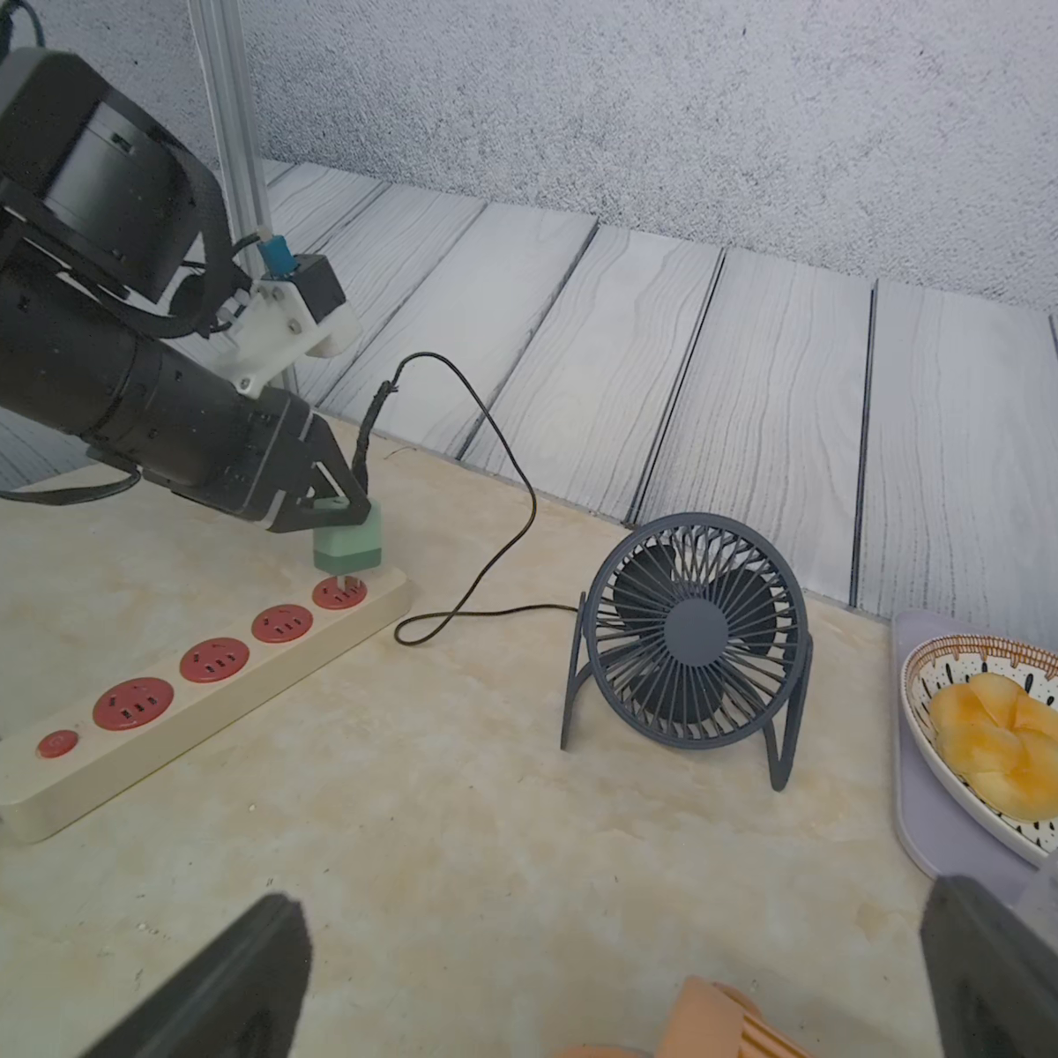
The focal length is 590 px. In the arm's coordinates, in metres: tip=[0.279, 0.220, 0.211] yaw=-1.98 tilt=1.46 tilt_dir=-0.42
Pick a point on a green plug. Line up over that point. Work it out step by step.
Green plug: at (346, 548)
Going straight down, the gripper lands: below the image
Error right in the image: about -0.155 m
Error up in the image: about 0.287 m
Image right, in the arm's axes = (cos(yaw), sin(yaw)) = (cos(-1.98), sin(-1.98)) = (-0.398, -0.917)
Image up, in the arm's axes = (-sin(yaw), cos(yaw)) = (0.917, -0.398)
Move = error right * image right + error up * image up = -0.155 * (-0.398, -0.917) + 0.287 * (0.917, -0.398) = (0.325, 0.028) m
Target = tip + move = (0.279, 0.220) + (0.325, 0.028) = (0.604, 0.248) m
Length of the move = sqrt(0.325^2 + 0.028^2) = 0.326 m
Lined up already (within 0.02 m)? 0.326 >= 0.02, so no
